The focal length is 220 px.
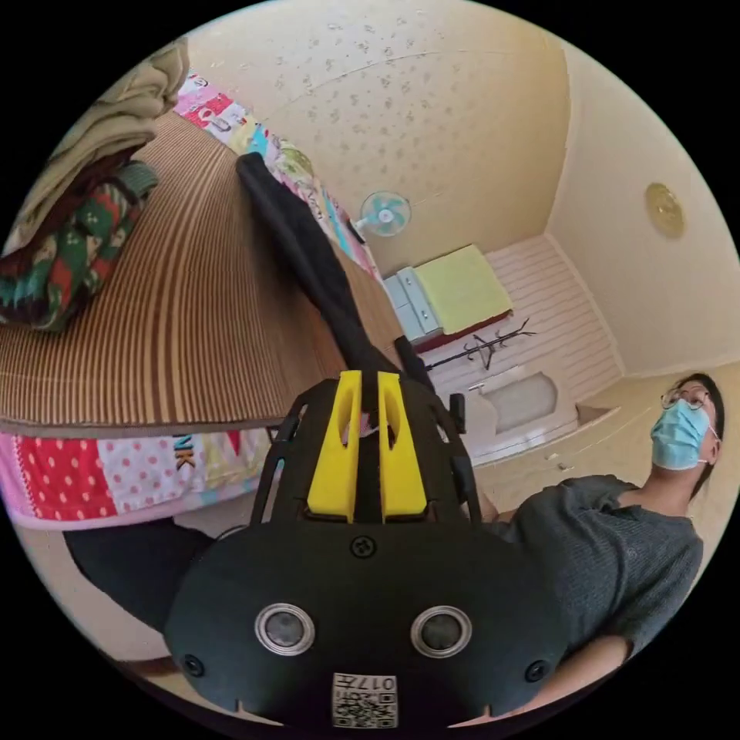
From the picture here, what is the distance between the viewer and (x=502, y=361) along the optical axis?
2.288 meters

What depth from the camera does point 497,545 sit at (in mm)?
44

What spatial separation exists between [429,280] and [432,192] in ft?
3.383

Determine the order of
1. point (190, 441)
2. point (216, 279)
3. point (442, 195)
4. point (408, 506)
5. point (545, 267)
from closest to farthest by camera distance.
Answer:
point (408, 506) → point (190, 441) → point (216, 279) → point (442, 195) → point (545, 267)

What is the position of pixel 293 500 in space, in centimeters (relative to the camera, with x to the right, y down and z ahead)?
(-2.6, 3.9, 6.0)

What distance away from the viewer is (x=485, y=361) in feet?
7.648

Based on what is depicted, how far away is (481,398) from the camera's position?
2397mm

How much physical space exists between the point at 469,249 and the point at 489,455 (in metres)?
2.500

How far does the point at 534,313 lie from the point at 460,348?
1057 mm

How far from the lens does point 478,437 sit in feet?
7.886

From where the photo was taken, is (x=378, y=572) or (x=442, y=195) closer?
(x=378, y=572)

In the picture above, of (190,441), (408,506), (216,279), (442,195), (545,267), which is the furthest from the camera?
(545,267)

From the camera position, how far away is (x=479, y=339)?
7.638ft

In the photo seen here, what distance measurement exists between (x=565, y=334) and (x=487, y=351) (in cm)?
107.4

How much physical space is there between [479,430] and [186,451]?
2732mm

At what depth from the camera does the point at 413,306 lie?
2277 mm

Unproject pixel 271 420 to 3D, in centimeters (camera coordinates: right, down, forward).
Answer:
(-14.7, 6.0, 29.2)

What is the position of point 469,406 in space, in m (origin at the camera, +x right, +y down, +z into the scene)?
(1.155, 0.329, 2.433)

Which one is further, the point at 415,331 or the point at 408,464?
the point at 415,331

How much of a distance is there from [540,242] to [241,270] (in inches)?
135.27

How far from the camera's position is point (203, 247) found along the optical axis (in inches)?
9.99

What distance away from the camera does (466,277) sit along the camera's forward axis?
2.186 metres

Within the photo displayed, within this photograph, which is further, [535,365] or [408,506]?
[535,365]
